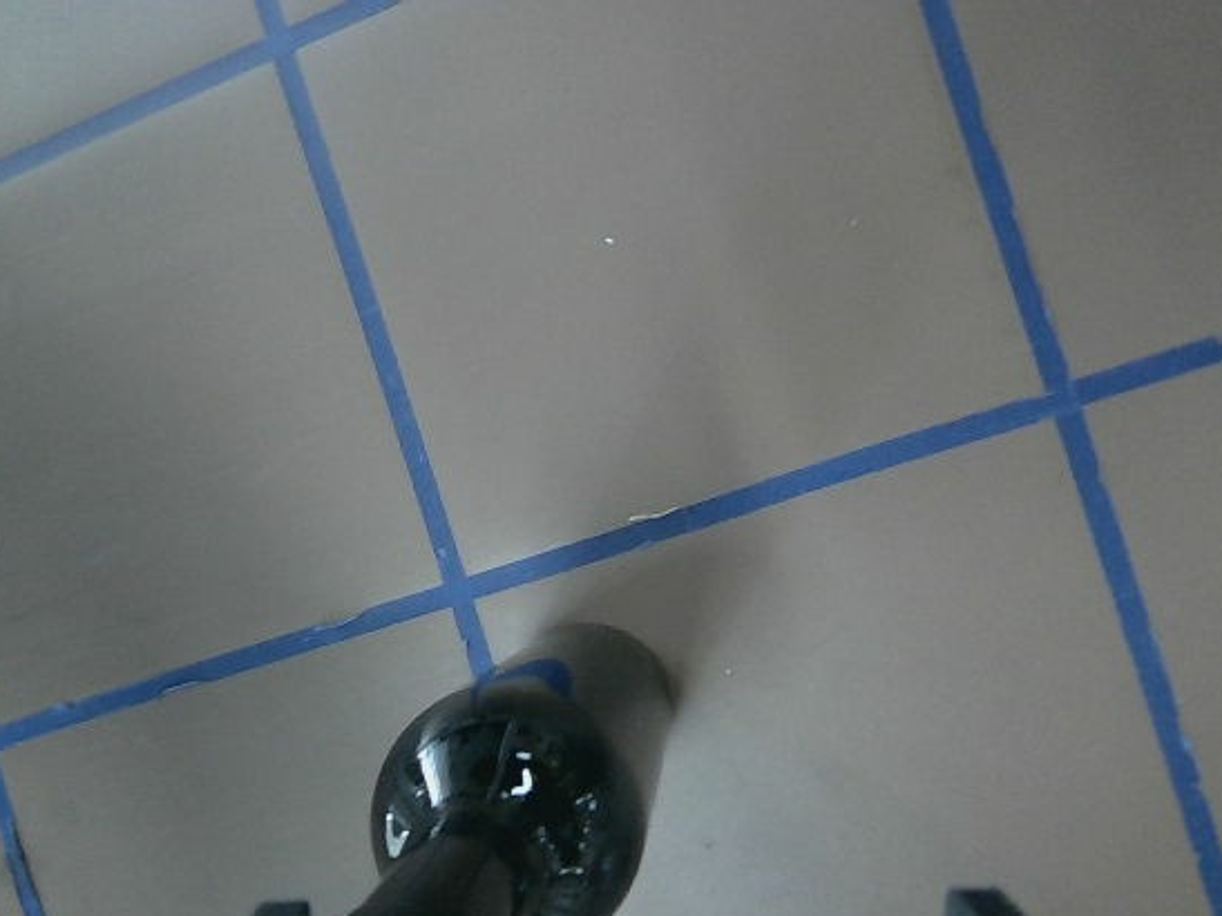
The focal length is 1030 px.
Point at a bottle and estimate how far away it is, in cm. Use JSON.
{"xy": [512, 794], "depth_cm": 25.2}
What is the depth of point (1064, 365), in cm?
37.4
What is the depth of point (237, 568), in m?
0.443
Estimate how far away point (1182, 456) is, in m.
0.367
